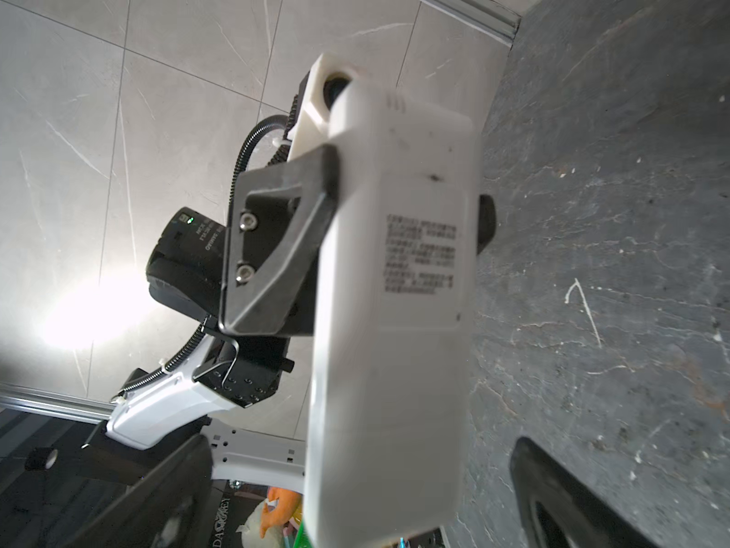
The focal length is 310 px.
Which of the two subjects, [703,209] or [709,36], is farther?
[709,36]

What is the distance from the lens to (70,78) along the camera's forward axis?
566 millimetres

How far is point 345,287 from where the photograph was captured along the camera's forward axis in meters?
0.08

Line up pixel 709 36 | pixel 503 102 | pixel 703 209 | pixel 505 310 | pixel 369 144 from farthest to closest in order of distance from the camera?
1. pixel 503 102
2. pixel 505 310
3. pixel 709 36
4. pixel 703 209
5. pixel 369 144

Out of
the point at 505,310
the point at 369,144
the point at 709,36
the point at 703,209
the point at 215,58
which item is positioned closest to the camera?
the point at 369,144

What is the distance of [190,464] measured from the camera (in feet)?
0.25

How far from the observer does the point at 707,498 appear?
18.3 centimetres

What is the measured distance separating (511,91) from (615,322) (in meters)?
0.42

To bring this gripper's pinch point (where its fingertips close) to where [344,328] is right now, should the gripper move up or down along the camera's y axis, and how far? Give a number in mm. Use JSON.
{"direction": "up", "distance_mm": 37}

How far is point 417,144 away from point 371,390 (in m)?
0.07

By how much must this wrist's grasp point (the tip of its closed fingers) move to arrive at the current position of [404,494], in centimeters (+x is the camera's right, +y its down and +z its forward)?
(1.4, 1.2, -0.2)

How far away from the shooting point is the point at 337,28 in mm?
599

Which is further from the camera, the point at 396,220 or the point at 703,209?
the point at 703,209

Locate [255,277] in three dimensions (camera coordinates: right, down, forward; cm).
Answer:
(-4.0, 0.1, 11.3)

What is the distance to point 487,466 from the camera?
1.172 ft

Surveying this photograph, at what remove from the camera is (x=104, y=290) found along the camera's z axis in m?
0.67

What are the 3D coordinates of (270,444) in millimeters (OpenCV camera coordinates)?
(-135, 228, 437)

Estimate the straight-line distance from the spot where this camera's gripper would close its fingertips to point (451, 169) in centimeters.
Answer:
8.5

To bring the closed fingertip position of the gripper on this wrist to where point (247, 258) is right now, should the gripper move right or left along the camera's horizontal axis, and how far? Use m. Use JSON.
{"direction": "left", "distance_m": 0.048}

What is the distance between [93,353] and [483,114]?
1016mm

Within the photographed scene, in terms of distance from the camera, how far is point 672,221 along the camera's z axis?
239mm

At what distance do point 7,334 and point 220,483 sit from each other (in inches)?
37.39

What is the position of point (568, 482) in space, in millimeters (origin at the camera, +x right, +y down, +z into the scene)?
(47, 45, 71)

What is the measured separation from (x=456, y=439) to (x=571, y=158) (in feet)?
1.23

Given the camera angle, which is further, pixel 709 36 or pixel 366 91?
pixel 709 36

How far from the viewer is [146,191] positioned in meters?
0.63

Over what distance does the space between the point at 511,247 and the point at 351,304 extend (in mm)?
394
